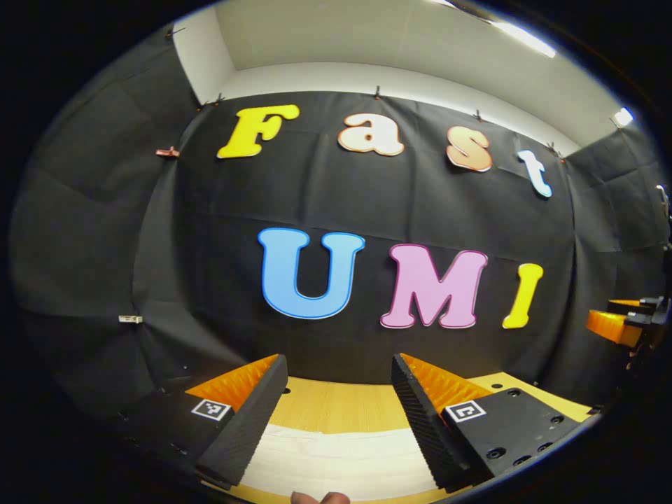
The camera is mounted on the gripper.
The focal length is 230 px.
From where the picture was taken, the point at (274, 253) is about 67 centimeters away.
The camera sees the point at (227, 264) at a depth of 70 centimeters.
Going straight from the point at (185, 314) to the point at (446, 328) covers 96 centimeters.
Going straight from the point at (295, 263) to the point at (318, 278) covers 9 centimeters.
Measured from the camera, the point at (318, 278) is 67 centimeters away.
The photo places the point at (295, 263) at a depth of 67 centimeters.
